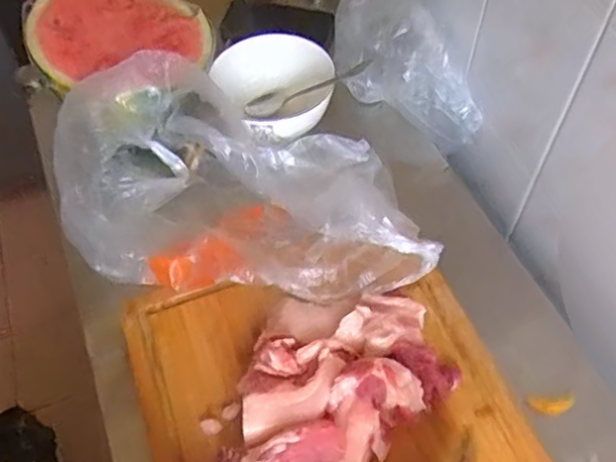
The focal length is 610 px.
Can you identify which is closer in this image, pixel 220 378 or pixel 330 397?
pixel 330 397

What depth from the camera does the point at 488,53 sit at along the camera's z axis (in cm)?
64.2

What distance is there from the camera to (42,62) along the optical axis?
1.960 feet

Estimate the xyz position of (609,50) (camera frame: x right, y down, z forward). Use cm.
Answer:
(24.2, -14.5, 49.4)

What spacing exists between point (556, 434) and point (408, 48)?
0.408 meters

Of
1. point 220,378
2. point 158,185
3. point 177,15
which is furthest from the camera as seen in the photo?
point 177,15

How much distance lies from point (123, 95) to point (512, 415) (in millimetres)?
458

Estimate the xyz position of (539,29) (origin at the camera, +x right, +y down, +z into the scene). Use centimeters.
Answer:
(21.3, -18.6, 56.8)

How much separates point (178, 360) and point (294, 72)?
1.203 ft

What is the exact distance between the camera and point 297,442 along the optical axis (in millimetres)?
449

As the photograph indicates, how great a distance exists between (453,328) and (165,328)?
26.4cm

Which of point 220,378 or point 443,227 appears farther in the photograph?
point 443,227

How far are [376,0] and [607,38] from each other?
0.290 meters

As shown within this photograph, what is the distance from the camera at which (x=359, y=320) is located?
0.521m

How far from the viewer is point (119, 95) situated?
589 millimetres

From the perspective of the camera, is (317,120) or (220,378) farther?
(317,120)

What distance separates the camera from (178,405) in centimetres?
53.1

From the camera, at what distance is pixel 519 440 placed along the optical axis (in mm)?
494

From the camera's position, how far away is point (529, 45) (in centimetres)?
58.8

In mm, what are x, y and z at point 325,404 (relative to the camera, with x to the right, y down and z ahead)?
(14, 137, 481)

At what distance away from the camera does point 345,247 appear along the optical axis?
1.868 feet

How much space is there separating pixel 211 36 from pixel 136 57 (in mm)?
161

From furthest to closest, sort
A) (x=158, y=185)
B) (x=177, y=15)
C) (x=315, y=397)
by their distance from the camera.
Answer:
(x=177, y=15), (x=158, y=185), (x=315, y=397)
